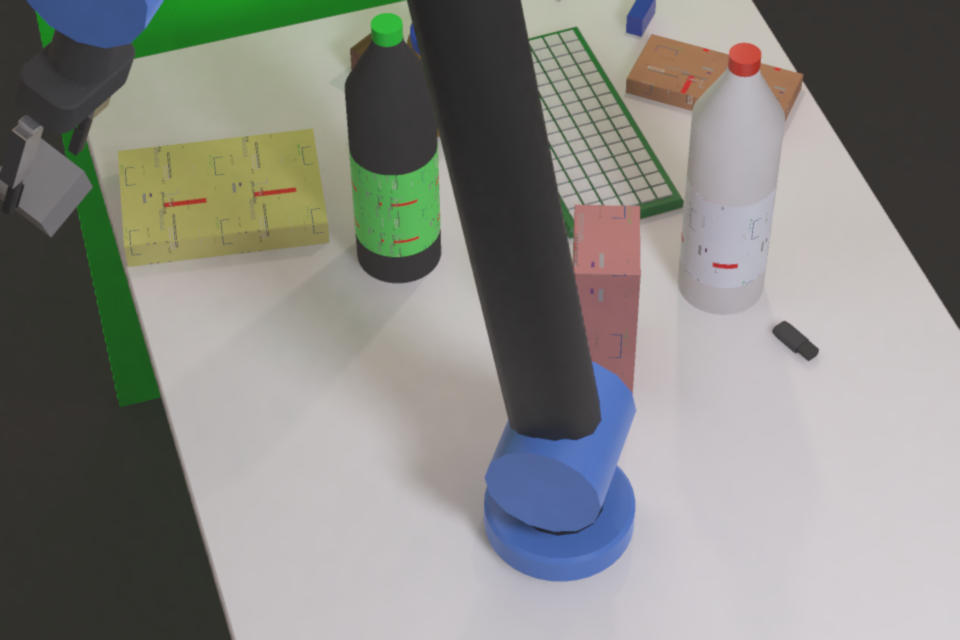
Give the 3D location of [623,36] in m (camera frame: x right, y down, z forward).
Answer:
(0.164, -0.325, 2.469)

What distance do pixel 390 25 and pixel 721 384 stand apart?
48.0cm

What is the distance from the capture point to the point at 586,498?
187.3 centimetres

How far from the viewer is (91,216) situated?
116.70 inches

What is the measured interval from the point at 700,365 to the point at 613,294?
17.6 cm

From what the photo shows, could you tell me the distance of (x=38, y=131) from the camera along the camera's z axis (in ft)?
5.775

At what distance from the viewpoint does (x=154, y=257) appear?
7.320 feet

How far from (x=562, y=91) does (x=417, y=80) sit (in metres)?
0.372

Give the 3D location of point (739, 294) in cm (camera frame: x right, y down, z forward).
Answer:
(26.1, -2.6, 216.3)

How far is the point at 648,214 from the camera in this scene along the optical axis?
2.270 metres

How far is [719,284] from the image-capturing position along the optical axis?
7.054 feet

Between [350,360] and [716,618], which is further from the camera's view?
[350,360]

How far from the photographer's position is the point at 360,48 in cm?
239.7

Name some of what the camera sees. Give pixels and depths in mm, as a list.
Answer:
- keyboard [594,133]: 2338 mm
- bottle [393,158]: 2083 mm

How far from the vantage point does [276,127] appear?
2.374 metres

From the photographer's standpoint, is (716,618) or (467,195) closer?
(467,195)

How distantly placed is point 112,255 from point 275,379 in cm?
96.3

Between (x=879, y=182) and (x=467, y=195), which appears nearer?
(x=467, y=195)
